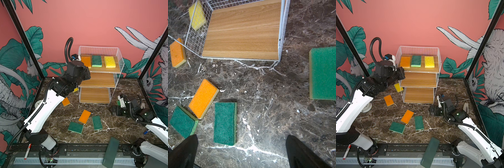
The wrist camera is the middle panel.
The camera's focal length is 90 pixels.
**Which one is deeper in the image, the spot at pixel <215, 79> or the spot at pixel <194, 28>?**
The spot at pixel <194, 28>.

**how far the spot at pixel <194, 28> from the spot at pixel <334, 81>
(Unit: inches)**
About 20.7 inches.

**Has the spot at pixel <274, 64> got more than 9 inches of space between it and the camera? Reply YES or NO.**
YES

